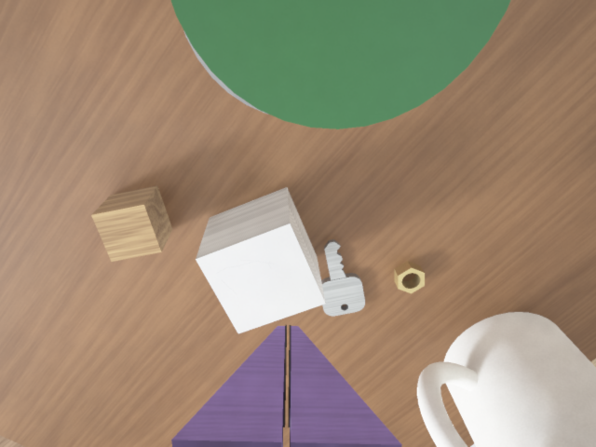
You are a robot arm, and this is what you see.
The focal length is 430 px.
depth at the point at (381, 309) (inches): 9
the point at (472, 140) camera depth (inches): 7
the key at (340, 285) depth estimate (inches): 8
camera depth of the mug at (527, 391) (inches): 7
depth reading for the block at (261, 262) (inches): 6
closer to viewer the point at (10, 15) vs the nut at (412, 283): point at (10, 15)
more distant: the point at (437, 246) or the point at (95, 418): point at (95, 418)
